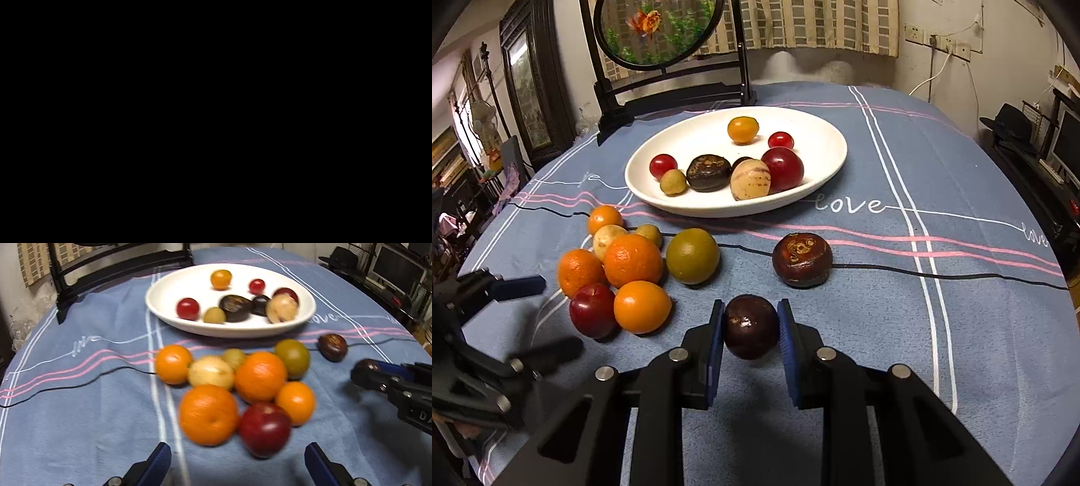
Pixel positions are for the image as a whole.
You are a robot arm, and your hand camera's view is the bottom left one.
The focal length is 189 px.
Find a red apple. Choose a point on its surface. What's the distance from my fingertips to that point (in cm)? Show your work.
Where the fingertips would meet: at (236, 441), depth ≈ 13.1 cm
Red apple: at (265, 429), depth ≈ 11.8 cm
Forward = object depth - fingertip depth = 11.8 - 13.1 = -1.3 cm
Right of the fingertips ≈ 1.8 cm
Down from the fingertips ≈ -1.1 cm
Straight-line distance = √(forward² + right² + down²) = √((-1.3)² + 1.8² + (-1.1)²) = 2.5 cm
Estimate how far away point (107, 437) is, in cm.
13.5
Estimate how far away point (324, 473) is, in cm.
8.2
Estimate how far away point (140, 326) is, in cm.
22.9
